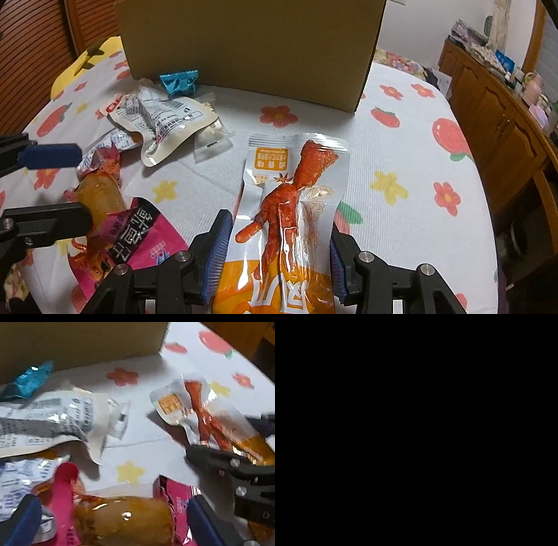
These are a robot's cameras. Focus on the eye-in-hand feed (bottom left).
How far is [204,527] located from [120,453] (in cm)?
9.9

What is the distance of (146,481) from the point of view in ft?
0.548

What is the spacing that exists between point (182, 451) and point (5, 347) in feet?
0.590

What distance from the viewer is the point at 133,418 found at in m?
0.207

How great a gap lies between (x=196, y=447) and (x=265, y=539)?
0.307 feet

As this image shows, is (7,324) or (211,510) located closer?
(211,510)

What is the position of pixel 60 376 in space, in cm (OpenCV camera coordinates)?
(-7.8, -6.0, 22.6)

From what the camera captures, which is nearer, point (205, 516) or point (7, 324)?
point (205, 516)

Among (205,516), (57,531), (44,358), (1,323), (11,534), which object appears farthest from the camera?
(44,358)

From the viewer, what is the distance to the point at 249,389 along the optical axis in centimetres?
28.7

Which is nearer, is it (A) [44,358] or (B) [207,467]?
(B) [207,467]

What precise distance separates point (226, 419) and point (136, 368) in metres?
0.119

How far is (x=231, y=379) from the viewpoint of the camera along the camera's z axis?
29.2 cm

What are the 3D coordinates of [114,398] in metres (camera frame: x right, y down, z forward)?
(-0.022, -0.033, 0.219)

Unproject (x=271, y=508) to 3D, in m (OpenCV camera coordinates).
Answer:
(0.074, 0.040, 0.109)

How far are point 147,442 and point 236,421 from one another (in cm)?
8.3

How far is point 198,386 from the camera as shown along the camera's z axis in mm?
218

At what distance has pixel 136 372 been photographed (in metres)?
0.255

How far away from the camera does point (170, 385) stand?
0.219 meters

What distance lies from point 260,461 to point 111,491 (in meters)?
0.126

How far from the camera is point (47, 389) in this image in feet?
0.687

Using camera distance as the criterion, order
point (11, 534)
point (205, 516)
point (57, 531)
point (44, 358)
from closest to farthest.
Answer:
point (11, 534) → point (205, 516) → point (57, 531) → point (44, 358)

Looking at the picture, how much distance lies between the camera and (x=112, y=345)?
24.3 centimetres
